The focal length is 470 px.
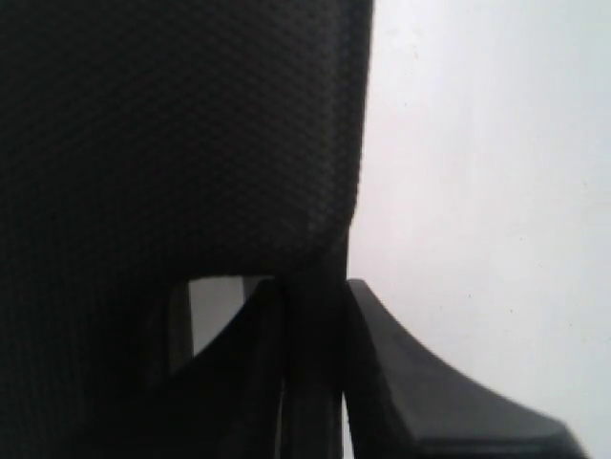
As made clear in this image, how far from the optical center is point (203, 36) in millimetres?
74

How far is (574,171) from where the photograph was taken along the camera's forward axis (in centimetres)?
15.0

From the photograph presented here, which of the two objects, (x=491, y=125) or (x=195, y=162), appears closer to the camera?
(x=195, y=162)

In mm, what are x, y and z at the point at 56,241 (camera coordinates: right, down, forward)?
(-42, 5, 80)

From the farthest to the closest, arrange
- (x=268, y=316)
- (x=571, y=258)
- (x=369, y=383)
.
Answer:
(x=571, y=258) → (x=268, y=316) → (x=369, y=383)

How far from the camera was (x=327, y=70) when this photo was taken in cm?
7.9

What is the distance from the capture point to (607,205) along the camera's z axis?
15.6 cm

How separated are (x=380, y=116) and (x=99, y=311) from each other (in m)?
0.090

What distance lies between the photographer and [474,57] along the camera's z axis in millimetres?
135

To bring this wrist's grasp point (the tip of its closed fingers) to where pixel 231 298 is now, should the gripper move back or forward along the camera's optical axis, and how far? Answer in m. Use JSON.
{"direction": "forward", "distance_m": 0.027}

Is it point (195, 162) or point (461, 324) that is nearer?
point (195, 162)

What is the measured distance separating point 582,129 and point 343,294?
9.7 cm

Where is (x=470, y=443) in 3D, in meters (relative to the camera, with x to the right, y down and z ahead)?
(0.018, 0.025, 0.051)

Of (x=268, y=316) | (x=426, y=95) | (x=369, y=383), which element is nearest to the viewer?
(x=369, y=383)

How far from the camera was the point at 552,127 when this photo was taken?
14.5 cm

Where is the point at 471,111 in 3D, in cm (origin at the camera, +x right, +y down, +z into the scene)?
(4.9, -2.9, 14.0)

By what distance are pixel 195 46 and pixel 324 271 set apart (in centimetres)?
5.5

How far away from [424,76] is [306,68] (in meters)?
0.068

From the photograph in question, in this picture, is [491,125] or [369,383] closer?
[369,383]

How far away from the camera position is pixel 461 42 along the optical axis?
13.3 centimetres

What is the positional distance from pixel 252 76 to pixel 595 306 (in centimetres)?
15.4

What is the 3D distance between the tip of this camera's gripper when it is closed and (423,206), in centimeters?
5.7

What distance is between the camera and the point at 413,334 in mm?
161

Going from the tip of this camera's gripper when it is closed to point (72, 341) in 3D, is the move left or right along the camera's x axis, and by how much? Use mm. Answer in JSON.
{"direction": "left", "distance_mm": 43}

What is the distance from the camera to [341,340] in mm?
85

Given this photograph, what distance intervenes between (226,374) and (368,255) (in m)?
0.084

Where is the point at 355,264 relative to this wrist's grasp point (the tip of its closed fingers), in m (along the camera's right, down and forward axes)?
(0.015, -0.017, 0.030)
